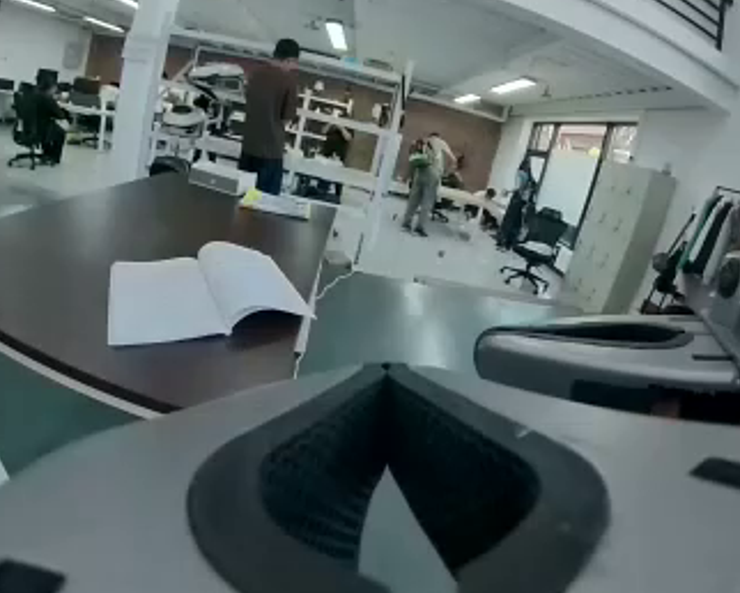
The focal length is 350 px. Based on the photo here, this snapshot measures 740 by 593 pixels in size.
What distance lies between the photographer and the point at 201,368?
496mm

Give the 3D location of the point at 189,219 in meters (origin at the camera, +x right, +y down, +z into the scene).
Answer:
(-0.554, -0.213, 0.978)

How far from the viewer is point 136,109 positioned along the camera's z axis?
7.169 feet

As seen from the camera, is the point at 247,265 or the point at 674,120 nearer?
the point at 247,265

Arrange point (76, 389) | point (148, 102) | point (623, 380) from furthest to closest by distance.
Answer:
point (148, 102) → point (76, 389) → point (623, 380)

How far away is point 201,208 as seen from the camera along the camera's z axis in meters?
1.088

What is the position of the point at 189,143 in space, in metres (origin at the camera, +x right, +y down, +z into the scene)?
(-1.473, -1.157, 2.413)

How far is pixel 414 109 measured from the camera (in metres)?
4.670

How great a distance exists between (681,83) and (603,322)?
3.929 meters

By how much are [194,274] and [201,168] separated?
33.49 inches

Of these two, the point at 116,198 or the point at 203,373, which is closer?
the point at 203,373

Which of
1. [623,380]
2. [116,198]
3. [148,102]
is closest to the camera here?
[623,380]

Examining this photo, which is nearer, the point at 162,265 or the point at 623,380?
the point at 623,380

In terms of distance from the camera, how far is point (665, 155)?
9.948 ft

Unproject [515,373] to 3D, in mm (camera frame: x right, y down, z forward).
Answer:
(62, 35, 147)

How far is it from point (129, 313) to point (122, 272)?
0.152 metres

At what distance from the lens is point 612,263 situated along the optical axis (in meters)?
3.560

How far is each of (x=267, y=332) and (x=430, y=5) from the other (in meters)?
3.692

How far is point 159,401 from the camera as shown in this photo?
0.425 metres

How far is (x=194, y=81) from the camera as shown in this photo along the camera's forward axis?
2.141 meters

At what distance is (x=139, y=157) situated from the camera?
2.372m

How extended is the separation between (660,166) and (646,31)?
5.692 feet

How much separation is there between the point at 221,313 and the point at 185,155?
2.607 meters
